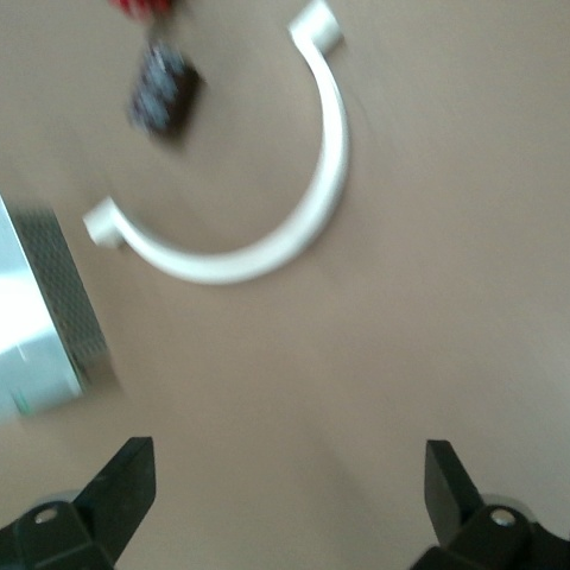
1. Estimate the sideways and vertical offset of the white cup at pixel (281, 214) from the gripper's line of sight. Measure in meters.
Not found
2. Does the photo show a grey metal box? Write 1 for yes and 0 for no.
1
